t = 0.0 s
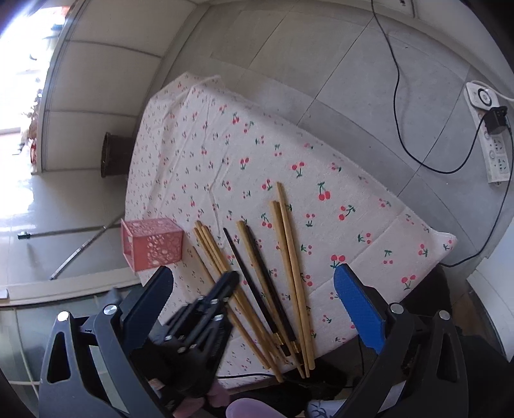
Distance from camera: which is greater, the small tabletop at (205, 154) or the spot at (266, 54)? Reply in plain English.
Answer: From the camera's viewpoint, the farther of the small tabletop at (205, 154) and the spot at (266, 54) is the spot at (266, 54).
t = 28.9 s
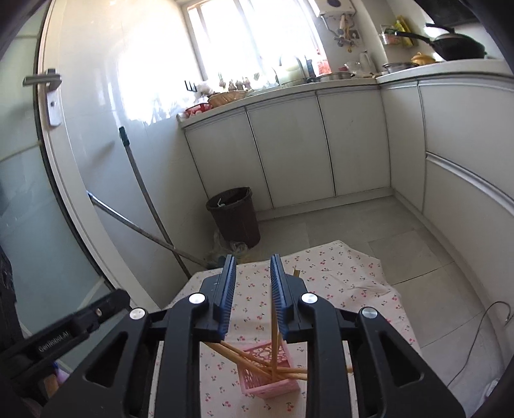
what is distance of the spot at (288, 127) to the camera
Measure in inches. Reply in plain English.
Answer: The camera is separated from the spot at (288, 127) by 39.9 inches.
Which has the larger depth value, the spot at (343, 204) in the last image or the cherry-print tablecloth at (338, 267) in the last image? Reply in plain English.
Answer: Between the cherry-print tablecloth at (338, 267) in the last image and the spot at (343, 204) in the last image, the one that lies farther from the camera is the spot at (343, 204) in the last image.
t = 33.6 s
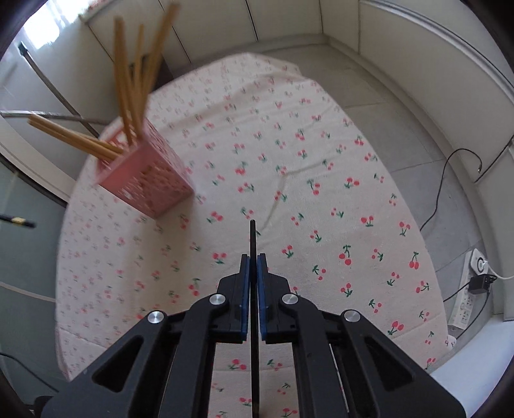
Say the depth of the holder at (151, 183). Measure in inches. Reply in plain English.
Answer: Measured from the camera, the holder at (151, 183) is 7.5 inches away.
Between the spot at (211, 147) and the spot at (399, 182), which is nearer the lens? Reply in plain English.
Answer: Of the spot at (211, 147) and the spot at (399, 182), the one nearer the lens is the spot at (211, 147).
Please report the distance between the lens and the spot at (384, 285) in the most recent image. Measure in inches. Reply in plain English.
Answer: The spot at (384, 285) in the most recent image is at a depth of 5.7 inches.
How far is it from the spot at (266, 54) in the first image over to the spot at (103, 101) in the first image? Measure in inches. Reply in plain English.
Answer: A string stretched from the spot at (266, 54) in the first image to the spot at (103, 101) in the first image would measure 36.7 inches.
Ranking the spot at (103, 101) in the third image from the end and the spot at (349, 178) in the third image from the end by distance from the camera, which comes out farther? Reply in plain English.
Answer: Of the spot at (103, 101) in the third image from the end and the spot at (349, 178) in the third image from the end, the one sitting further away is the spot at (103, 101) in the third image from the end.
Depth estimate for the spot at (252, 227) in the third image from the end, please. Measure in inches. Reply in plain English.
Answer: Judging by eye, the spot at (252, 227) in the third image from the end is 9.5 inches from the camera.
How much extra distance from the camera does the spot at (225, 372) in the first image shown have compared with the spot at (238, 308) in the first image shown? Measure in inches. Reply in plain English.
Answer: Depth-wise, the spot at (225, 372) in the first image shown exceeds the spot at (238, 308) in the first image shown by 1.8 inches.
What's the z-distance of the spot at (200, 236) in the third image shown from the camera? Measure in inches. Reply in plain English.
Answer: The camera's distance to the spot at (200, 236) in the third image shown comes out to 8.3 inches.
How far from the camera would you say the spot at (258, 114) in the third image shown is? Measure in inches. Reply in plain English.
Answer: The spot at (258, 114) in the third image shown lies at roughly 10.5 inches from the camera.
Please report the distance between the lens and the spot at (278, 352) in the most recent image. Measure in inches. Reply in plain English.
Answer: The camera is separated from the spot at (278, 352) in the most recent image by 5.7 inches.
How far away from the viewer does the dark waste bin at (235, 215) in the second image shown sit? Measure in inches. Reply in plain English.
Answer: The camera's distance to the dark waste bin at (235, 215) in the second image shown comes out to 39.0 inches.
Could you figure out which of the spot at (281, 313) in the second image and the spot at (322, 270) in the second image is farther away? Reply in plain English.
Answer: Comparing the spot at (281, 313) in the second image with the spot at (322, 270) in the second image, the object at greater depth is the spot at (322, 270) in the second image.
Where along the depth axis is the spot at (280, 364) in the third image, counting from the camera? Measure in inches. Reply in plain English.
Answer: The estimated depth of the spot at (280, 364) in the third image from the camera is 5.5 inches.
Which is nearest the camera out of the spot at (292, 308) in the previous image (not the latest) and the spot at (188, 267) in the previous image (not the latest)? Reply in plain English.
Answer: Between the spot at (292, 308) in the previous image (not the latest) and the spot at (188, 267) in the previous image (not the latest), the one that comes first in depth is the spot at (292, 308) in the previous image (not the latest).
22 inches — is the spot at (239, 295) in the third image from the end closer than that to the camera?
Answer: Yes.
